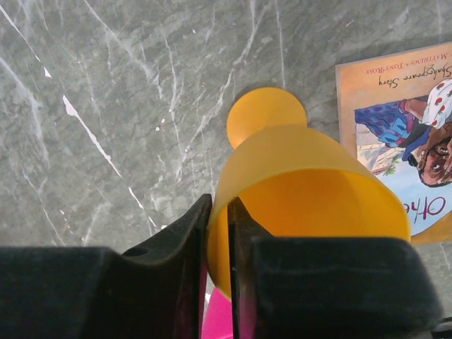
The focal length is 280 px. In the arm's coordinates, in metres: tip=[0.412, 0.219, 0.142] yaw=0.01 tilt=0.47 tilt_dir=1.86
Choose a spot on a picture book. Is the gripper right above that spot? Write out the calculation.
Picture book: at (394, 98)
Going straight down, the gripper lands at: (246, 130)
Gap right in the image ≈ 0.124 m
Gap up in the image ≈ 0.034 m
Image right, in the arm's axes = (cos(yaw), sin(yaw)) = (cos(0.01), sin(0.01)) = (1.000, 0.010)
Image up, in the arm's axes = (-sin(yaw), cos(yaw)) = (-0.010, 1.000)
Move = gap right × image right + gap up × image up = 0.124 × (1.000, 0.010) + 0.034 × (-0.010, 1.000) = (0.124, 0.035) m
Goal = tip + move = (0.412, 0.219) + (0.124, 0.035) = (0.536, 0.254) m
Distance to move = √(0.124² + 0.035²) = 0.129 m
Lined up (within 0.02 m)? 0.129 ≥ 0.02, so no
